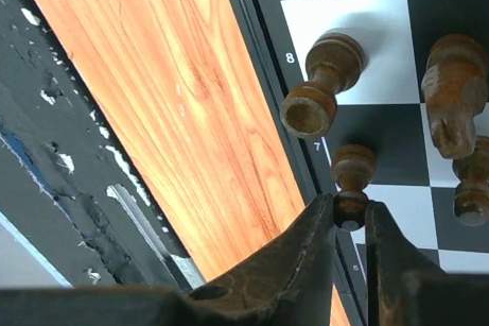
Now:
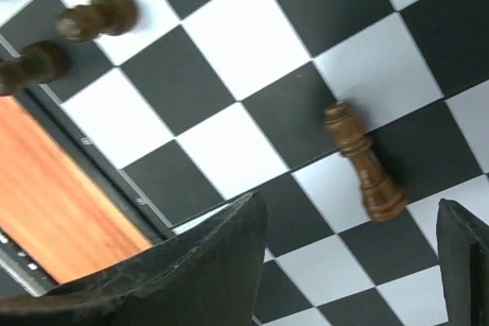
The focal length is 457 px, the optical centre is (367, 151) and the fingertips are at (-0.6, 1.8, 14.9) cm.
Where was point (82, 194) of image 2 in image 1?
[264, 207]
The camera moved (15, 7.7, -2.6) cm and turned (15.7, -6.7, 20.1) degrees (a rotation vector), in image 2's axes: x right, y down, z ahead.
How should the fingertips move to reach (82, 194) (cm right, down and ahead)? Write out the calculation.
In image 1: (264, 207)
Lens distortion: small
Without the rotation = (264, 207) rotated by (-15.7, 6.7, -20.1) degrees = (362, 363)
Shift in x = 362 - 82 = 280 px
Pixels from centre = 362 - 367 = -5 px
Depth = (focal length × move right - pixels from centre × move ahead) / shift = (457 × 15 - (-5) × (-2.6)) / 280 = (6855 - 13) / 280 = 6842 / 280 = 24.4 cm
Right of the camera ≈ -15.4 cm
Down from the camera ≈ 2.4 cm
From the fingertips = (right, down, depth) - fingertips = (-15.4, 2.4, 24.4) - (-0.6, 1.8, 14.9) = (-14.8, 0.6, 9.5) cm
Would the fingertips close on that exact spot? no
